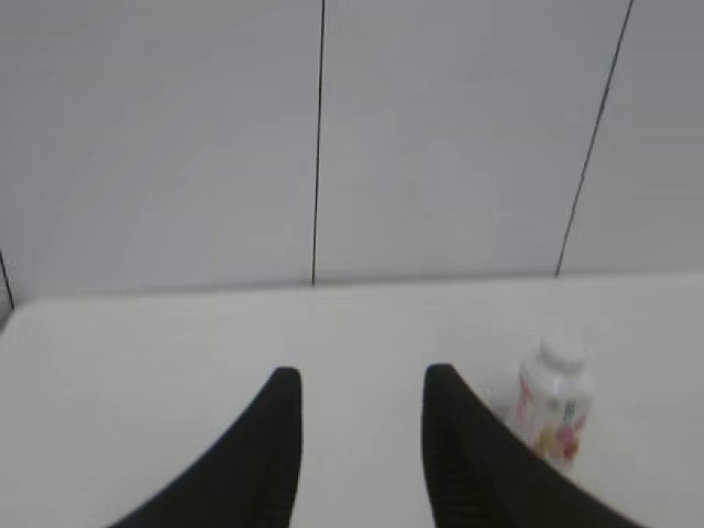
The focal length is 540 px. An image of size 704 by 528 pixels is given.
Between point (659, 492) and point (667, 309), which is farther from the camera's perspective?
point (667, 309)

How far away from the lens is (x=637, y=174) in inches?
23.94

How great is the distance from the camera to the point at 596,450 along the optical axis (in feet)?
1.46

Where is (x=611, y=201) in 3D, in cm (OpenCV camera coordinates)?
(29.2, -5.4, 62.0)

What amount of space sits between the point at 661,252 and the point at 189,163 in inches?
22.10

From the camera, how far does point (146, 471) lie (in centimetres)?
41.3

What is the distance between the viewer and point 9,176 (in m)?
0.50

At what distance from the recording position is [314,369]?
20.11 inches

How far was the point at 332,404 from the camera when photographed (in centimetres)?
47.5

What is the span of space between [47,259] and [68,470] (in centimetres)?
22.9

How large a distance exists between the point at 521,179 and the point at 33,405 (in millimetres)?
514

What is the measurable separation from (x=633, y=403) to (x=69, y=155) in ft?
1.84

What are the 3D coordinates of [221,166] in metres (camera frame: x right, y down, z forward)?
(-0.131, -0.080, 0.528)

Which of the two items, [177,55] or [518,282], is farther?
[518,282]

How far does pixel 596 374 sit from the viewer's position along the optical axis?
0.52 m

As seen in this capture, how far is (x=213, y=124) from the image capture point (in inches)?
19.99

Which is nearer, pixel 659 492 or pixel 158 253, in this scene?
pixel 659 492

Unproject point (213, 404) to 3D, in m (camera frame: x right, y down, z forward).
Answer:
(-0.123, 0.135, 0.471)

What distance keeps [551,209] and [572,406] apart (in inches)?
11.10

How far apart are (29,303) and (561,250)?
0.59m

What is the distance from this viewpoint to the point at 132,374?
497mm
